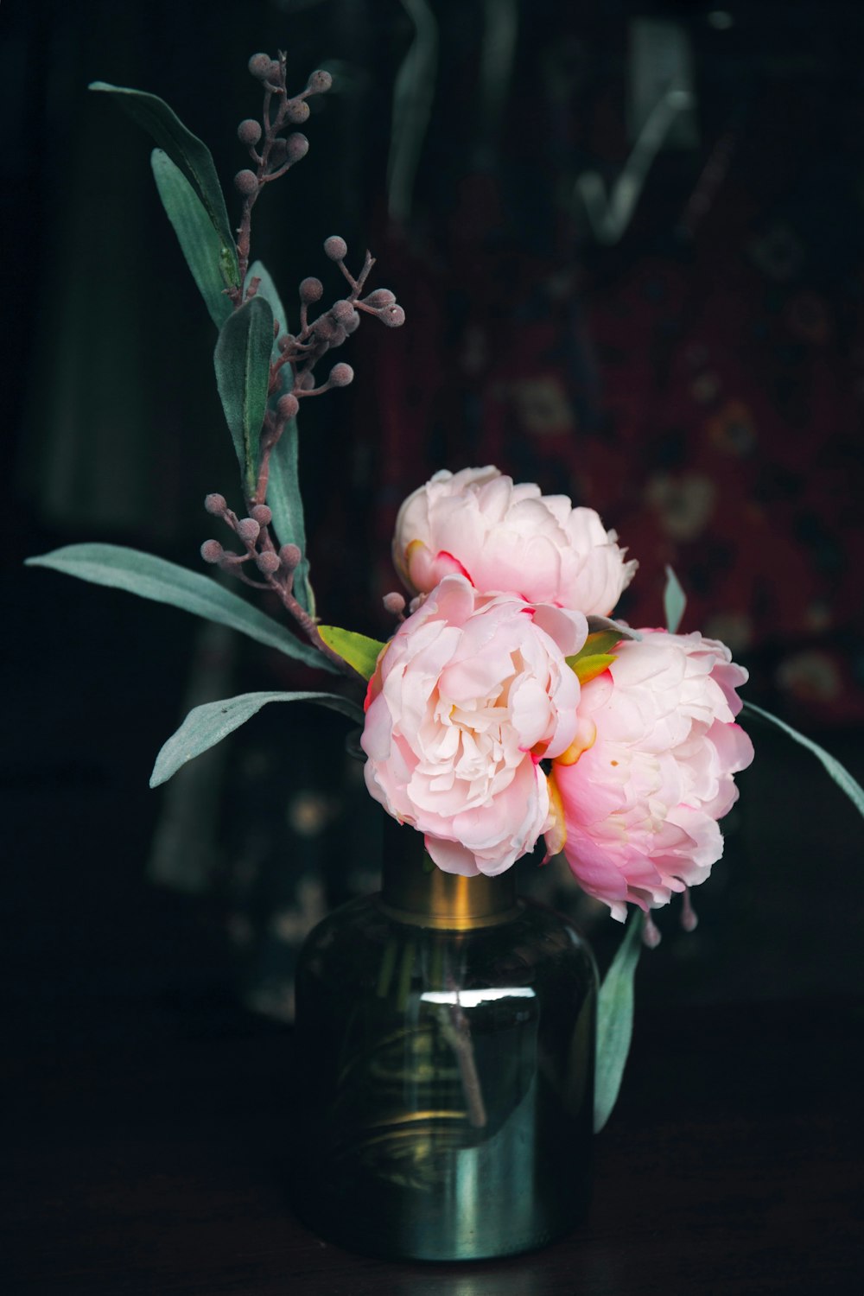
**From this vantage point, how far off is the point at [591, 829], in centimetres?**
63.6 centimetres.

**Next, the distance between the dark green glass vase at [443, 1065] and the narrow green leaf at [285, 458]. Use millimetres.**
221 millimetres.

